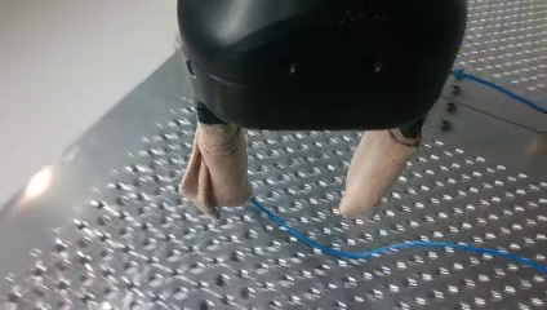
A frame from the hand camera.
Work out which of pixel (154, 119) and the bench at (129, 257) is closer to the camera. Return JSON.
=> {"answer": "bench at (129, 257)"}
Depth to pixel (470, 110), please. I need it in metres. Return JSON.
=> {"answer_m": 0.409}
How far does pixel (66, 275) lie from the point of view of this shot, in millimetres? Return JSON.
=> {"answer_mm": 264}
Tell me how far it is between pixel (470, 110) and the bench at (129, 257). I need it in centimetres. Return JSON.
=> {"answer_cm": 35.4}
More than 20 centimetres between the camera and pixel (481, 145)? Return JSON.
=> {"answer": true}
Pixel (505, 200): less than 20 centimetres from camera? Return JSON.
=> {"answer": false}
